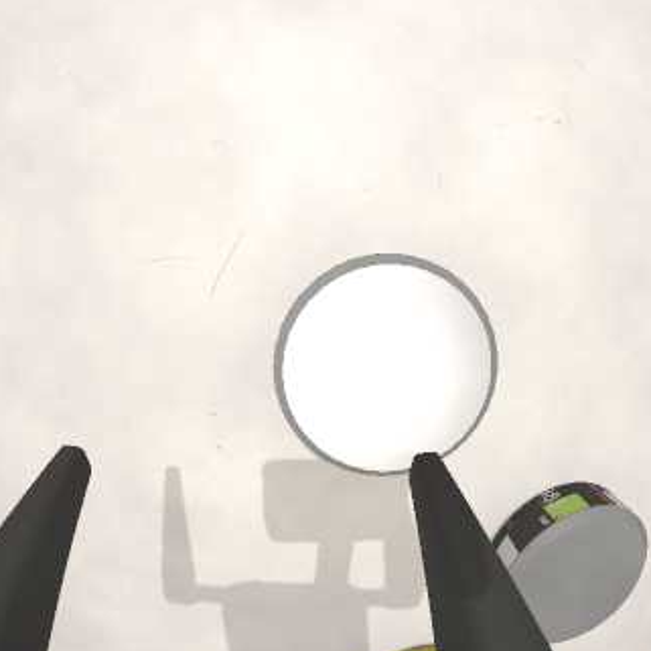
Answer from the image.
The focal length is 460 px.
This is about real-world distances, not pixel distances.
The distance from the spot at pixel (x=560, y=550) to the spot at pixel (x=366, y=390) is 4.7 inches.
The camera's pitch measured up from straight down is 7 deg.
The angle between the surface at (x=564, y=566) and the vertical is 90 deg.
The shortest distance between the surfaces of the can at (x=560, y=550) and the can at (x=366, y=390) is 2.4 inches.
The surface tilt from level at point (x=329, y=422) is 0 deg.
